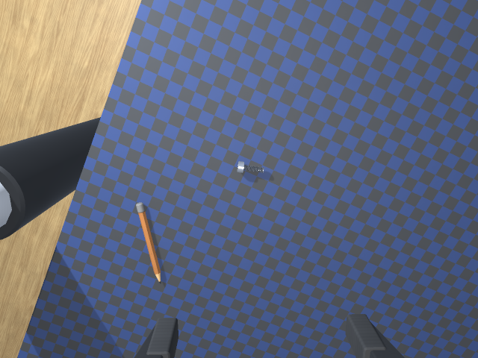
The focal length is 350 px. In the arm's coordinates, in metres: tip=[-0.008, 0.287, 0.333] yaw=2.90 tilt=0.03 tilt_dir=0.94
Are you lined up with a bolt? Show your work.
Bolt: pixel (249, 168)
Spot straight below the gripper: (244, 166)
Offset right in the image ~ 0.005 m
Offset up in the image ~ -0.002 m
Image right, in the arm's axes = (cos(yaw), sin(yaw)) = (cos(2.90), sin(2.90)) = (-0.971, 0.239)
Image up, in the arm's axes = (-sin(yaw), cos(yaw)) = (-0.239, -0.971)
Move = offset right * image right + offset up * image up = 0.005 * (-0.971, 0.239) + (-0.002) * (-0.239, -0.971) = (-0.004, 0.003) m
New position = tip + move = (-0.008, 0.287) + (-0.004, 0.003) = (-0.012, 0.290) m
Length of the move = sqrt((-0.004)**2 + 0.003**2) = 0.005 m
Lined up (within 0.02 m)? 0.005 < 0.02, so yes
